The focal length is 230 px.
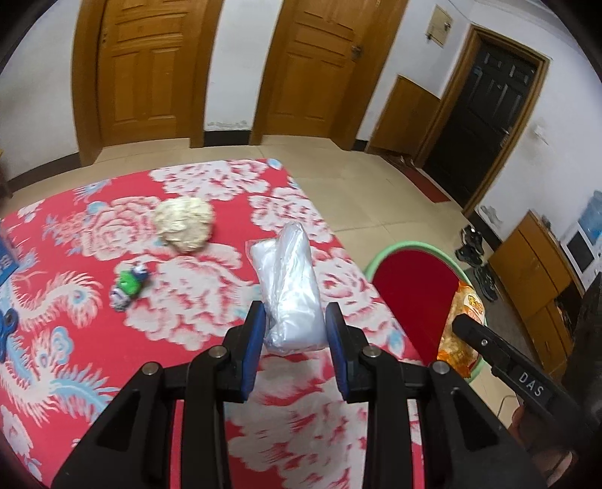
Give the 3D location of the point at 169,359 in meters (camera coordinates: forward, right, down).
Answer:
(0.146, -0.101, 0.086)

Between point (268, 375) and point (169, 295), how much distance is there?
109 millimetres

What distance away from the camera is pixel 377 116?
1.806 metres

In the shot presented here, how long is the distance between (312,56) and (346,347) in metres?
2.034

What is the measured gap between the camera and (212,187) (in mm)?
297

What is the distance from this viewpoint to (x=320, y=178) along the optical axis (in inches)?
59.34

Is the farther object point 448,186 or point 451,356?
point 448,186

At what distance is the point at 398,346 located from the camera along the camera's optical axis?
19.8 centimetres

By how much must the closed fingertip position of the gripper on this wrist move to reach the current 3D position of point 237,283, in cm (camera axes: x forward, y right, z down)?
(7.8, -5.6, -0.3)

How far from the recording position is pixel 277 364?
167 millimetres

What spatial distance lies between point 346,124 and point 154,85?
165.9cm

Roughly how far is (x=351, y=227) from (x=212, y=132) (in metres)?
1.157

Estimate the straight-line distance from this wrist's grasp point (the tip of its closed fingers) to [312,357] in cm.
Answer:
7.3

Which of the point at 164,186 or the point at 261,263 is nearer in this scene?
the point at 261,263

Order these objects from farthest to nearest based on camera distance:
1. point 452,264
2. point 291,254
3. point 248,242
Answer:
point 452,264 > point 248,242 > point 291,254

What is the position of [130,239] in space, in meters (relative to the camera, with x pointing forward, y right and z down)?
(0.207, -0.185, -0.010)

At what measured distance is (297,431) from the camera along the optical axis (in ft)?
0.435

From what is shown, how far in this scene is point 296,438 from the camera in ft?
0.421

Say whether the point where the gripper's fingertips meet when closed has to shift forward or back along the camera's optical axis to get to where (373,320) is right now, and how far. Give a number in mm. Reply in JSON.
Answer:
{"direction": "forward", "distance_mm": 83}

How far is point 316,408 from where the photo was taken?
0.147 m

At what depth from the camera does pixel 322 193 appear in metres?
1.380

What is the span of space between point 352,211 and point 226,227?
3.844 feet

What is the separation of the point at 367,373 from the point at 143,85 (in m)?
1.912

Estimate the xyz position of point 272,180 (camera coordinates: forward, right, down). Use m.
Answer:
(0.342, -0.039, -0.105)

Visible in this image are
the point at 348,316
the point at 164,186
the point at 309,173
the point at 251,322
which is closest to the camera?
the point at 251,322

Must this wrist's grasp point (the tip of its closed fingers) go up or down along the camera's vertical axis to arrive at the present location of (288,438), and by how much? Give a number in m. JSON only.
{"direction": "down", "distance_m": 0.104}

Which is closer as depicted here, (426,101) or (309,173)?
(309,173)
